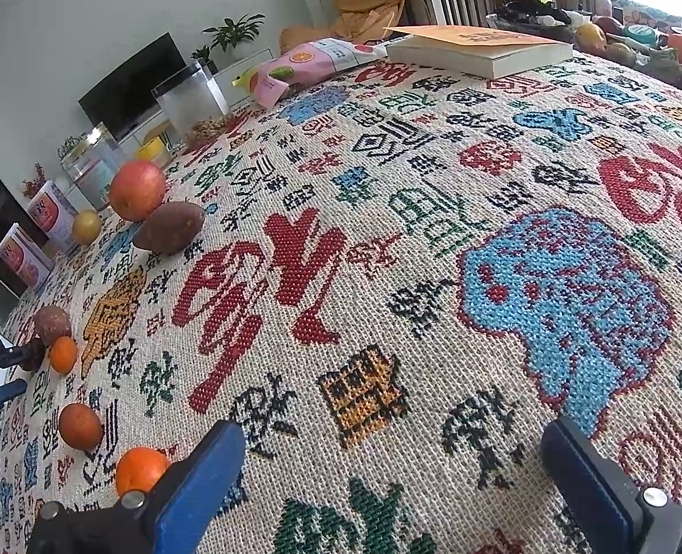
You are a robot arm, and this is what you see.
Between pixel (528, 227) and pixel (115, 298), the more distant from the lens is pixel (115, 298).
Along the camera's viewing axis, pixel (136, 272) is 29 centimeters out.
The distance from the camera to pixel (288, 165) is 29 centimeters.
Comparing pixel (240, 46) with pixel (391, 266), the object at greater depth is pixel (240, 46).
The depth of pixel (528, 519) is 8 centimeters.
